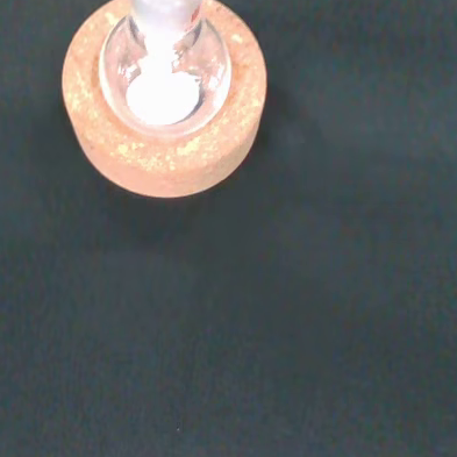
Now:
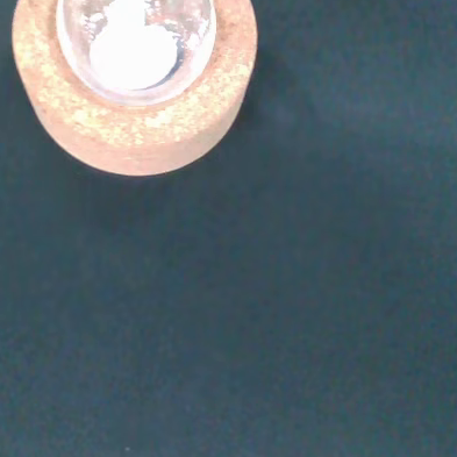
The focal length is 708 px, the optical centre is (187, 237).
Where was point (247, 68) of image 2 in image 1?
[259, 101]
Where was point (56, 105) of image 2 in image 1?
[101, 141]
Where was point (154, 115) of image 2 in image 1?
[183, 145]
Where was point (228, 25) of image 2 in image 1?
[241, 66]
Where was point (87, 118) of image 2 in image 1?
[128, 150]
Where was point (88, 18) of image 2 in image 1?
[125, 69]
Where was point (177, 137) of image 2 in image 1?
[204, 162]
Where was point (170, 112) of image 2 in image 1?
[197, 141]
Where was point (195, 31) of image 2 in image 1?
[214, 75]
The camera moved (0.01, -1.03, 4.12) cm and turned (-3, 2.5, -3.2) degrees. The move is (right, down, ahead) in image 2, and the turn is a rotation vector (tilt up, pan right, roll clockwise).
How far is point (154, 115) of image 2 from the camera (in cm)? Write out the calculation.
Same point in image 1: (183, 145)
Lens distortion: small
Corrected for the turn = (183, 145) rotated by (3, -2.5, 3.2) degrees = (158, 106)
Parallax in y = 106 - 115 = -9 px, too small to triangulate
Depth: about 22.4 cm
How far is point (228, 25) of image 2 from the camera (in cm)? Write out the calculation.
Same point in image 1: (241, 66)
Lens distortion: small
Corrected for the turn = (241, 66) rotated by (3, -2.5, 3.2) degrees = (221, 29)
Parallax in x = 221 - 228 = -7 px, too small to triangulate
Depth: about 23.2 cm
